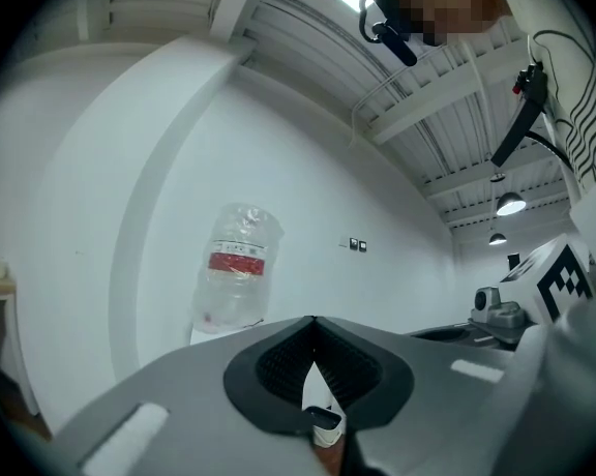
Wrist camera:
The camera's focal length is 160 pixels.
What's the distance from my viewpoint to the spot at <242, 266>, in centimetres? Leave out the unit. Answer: 48.4
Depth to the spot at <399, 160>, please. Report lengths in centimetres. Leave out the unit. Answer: 206.0
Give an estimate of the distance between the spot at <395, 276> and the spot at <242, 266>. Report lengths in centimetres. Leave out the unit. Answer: 156.4
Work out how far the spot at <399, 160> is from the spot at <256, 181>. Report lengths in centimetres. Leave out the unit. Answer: 237.5
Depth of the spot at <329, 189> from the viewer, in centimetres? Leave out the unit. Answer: 117.2
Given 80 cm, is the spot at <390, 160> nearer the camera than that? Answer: Nope.
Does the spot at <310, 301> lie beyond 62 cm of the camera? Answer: Yep.
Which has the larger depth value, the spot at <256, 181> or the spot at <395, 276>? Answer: spot at <395, 276>
